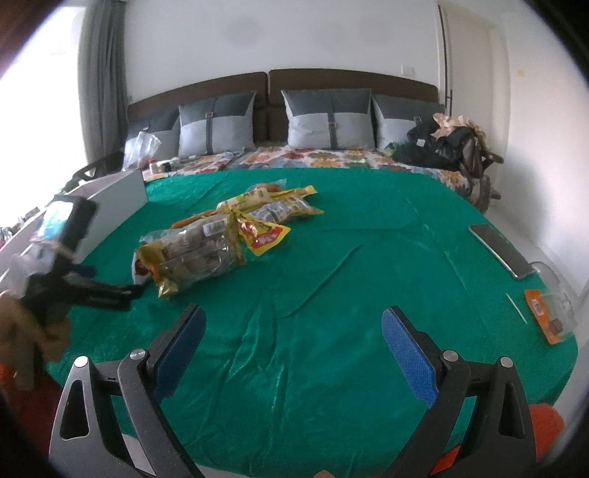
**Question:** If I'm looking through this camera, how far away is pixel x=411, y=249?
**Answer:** Looks like 0.309 meters.

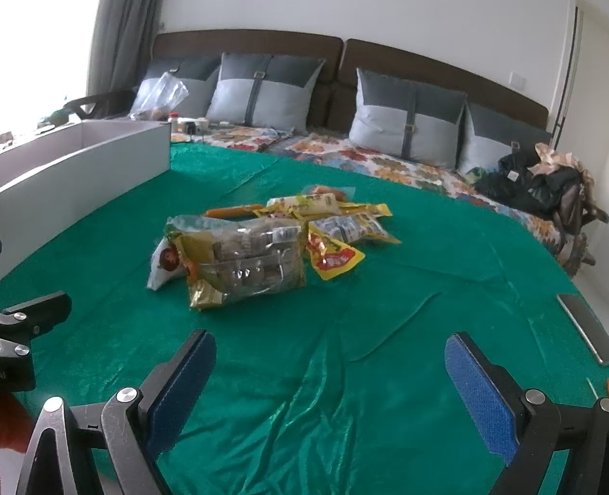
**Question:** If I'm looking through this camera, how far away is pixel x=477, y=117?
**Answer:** Looks like 1.233 meters.

